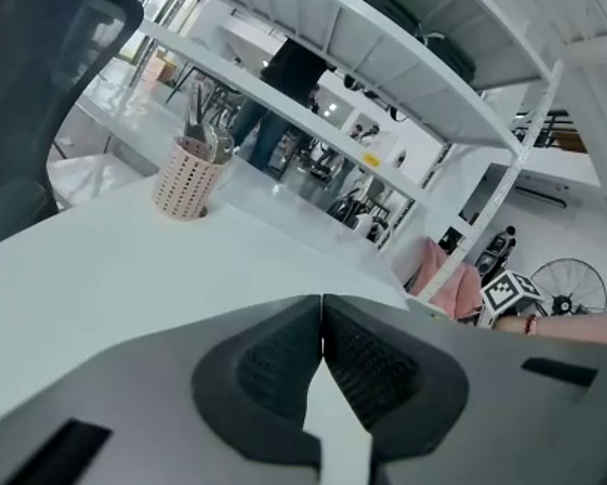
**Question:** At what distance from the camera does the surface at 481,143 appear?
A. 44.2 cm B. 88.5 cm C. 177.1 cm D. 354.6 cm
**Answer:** B

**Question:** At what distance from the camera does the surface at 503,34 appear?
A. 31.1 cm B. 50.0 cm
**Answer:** B

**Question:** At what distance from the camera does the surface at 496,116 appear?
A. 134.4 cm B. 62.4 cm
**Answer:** B

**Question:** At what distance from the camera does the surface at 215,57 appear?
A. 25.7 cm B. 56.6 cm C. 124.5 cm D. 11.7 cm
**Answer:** B

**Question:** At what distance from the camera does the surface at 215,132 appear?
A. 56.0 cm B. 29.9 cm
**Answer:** B

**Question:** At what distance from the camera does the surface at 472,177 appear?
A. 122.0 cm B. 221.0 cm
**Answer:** A

